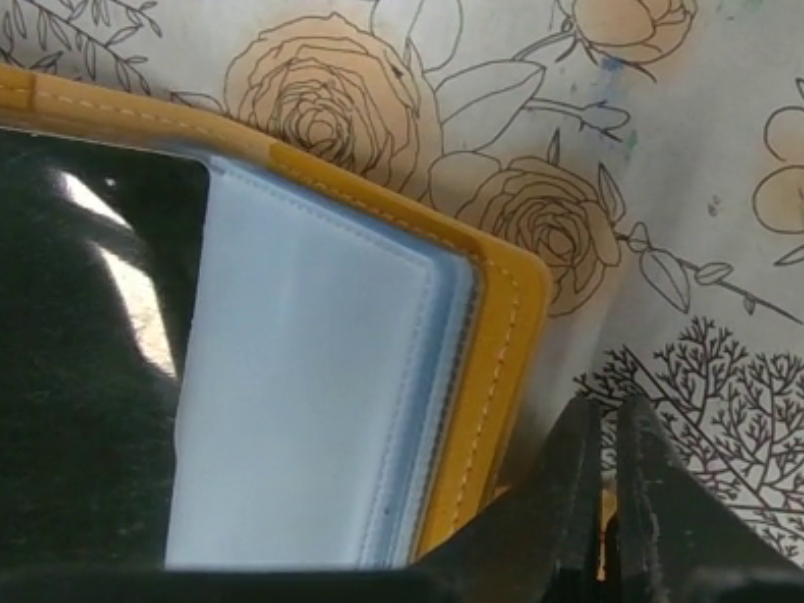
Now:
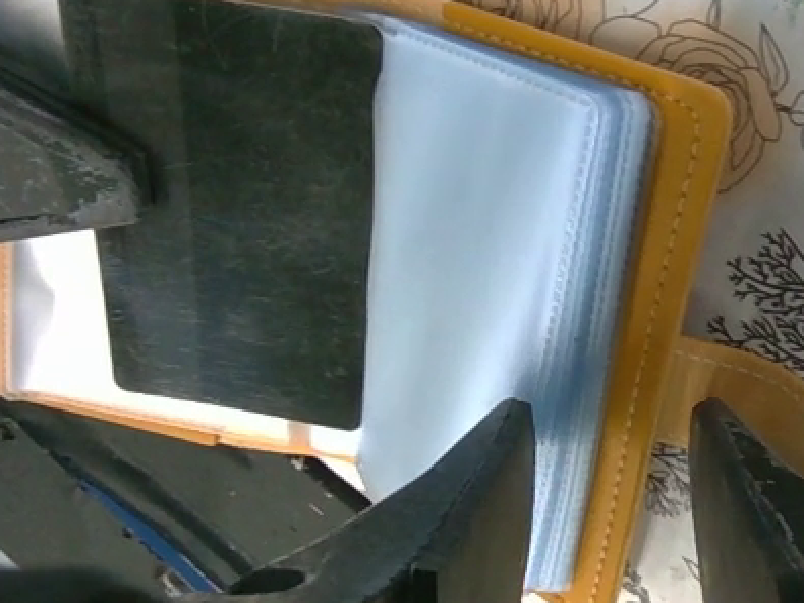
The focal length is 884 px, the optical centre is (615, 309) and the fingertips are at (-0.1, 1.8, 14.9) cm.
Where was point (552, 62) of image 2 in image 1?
[378, 215]
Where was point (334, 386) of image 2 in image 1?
[130, 542]
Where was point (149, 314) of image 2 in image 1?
out of view
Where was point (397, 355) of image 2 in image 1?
[211, 507]
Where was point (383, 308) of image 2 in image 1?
[195, 459]
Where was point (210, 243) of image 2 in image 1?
out of view
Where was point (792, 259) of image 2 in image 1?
[635, 373]
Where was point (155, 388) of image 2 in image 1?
out of view
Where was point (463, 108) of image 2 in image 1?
[291, 254]
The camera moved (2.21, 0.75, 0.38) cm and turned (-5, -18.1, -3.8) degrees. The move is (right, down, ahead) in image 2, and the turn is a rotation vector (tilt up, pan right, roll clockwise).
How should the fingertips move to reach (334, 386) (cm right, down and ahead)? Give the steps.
In image 1: (130, 542)
Lens distortion: small
Without the rotation = (130, 542) rotated by (5, 18.1, 3.8) degrees = (444, 420)
Disparity in x = 444 − 334 = 110 px
Pixels from centre = 444 − 615 = -171 px
Depth = (focal length × move right − pixels from centre × move ahead) ÷ disparity = (884 × 2.21 − (-171) × 0.38) ÷ 110 = (1953.64 − (-64.98)) ÷ 110 = 2018.62 ÷ 110 = 18.4 cm
Right of the camera = (x − centre x) × depth ÷ focal length = (334 − 615) × 18.4 ÷ 884 = -5.8 cm
Down from the camera = (y − centre y) × depth ÷ focal length = (386 − 309) × 18.4 ÷ 884 = 1.6 cm
Offset = (right, down, depth) − fingertips = (-5.8, 1.6, 18.4) − (-0.1, 1.8, 14.9) = (-5.7, -0.2, 3.5) cm
Is that point where the fingertips would close? no
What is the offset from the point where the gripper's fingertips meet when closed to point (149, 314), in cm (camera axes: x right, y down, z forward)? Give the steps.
In image 1: out of view, so can't triangulate
Depth ≈ 17.7 cm
Right of the camera = (x − centre x) × depth ÷ focal length = (149 − 615) × 17.7 ÷ 884 = -9.3 cm
Down from the camera = (y − centre y) × depth ÷ focal length = (314 − 309) × 17.7 ÷ 884 = 0.1 cm
Offset = (right, down, depth) − fingertips = (-9.3, 0.1, 17.7) − (-0.1, 1.8, 14.9) = (-9.2, -1.7, 2.8) cm
Is that point where the fingertips would close? no
